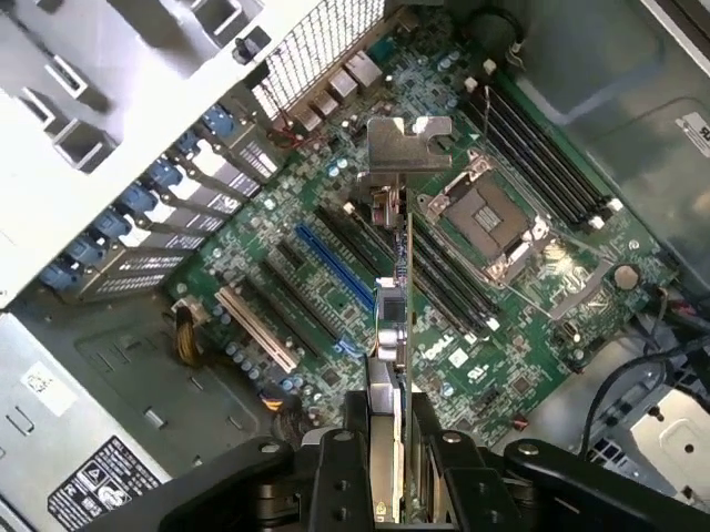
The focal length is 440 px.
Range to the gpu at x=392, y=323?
15cm
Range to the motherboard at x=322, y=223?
35cm
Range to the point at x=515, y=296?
35cm
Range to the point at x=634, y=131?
29cm
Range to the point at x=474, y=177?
35cm
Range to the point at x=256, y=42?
20cm
